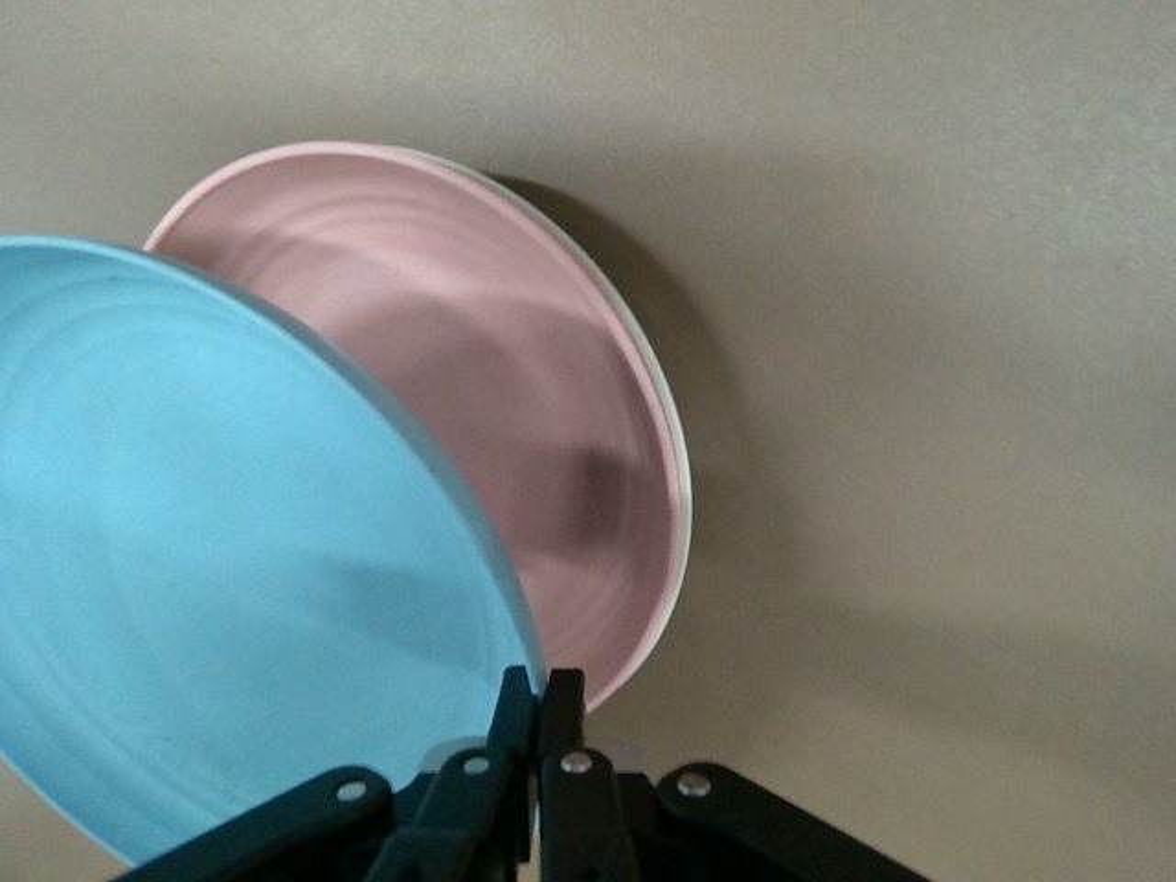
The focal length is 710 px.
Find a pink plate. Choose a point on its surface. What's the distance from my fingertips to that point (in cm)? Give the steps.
Where the fingertips would meet: pixel (545, 702), depth ≈ 16.4 cm
Pink plate: pixel (418, 265), depth ≈ 21.0 cm
Forward = object depth − fingertip depth = 21.0 − 16.4 = 4.6 cm
Right of the fingertips ≈ -4.1 cm
Down from the fingertips ≈ -11.2 cm
Total distance = √(forward² + right² + down²) = √(4.6² + (-4.1)² + (-11.2)²) = 12.8 cm
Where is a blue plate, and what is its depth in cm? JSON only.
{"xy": [260, 588], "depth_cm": 19.5}
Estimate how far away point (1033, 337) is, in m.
0.18
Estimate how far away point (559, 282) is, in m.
0.20
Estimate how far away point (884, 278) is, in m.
0.19
